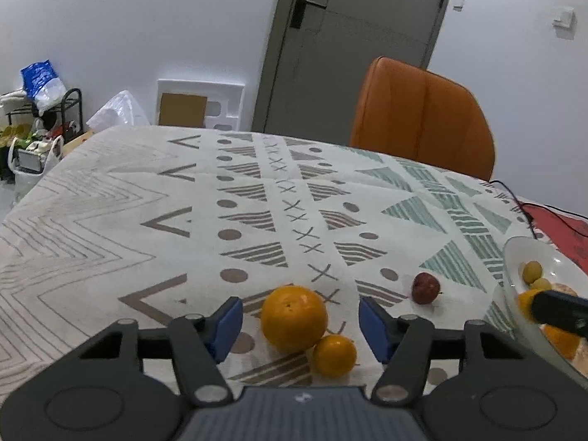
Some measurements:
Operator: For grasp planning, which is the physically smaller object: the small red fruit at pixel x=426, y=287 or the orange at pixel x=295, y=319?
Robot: the small red fruit
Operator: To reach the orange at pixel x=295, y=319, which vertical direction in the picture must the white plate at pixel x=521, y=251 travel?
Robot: down
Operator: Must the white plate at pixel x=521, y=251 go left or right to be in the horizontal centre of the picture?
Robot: left
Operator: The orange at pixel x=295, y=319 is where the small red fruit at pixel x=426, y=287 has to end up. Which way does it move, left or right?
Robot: left
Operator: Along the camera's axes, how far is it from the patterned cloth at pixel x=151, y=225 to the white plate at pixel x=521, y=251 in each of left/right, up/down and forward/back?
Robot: 14.5 inches right; 1.1 inches down; 2.1 inches forward
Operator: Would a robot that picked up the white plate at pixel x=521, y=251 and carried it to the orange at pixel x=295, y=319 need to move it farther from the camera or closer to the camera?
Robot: closer
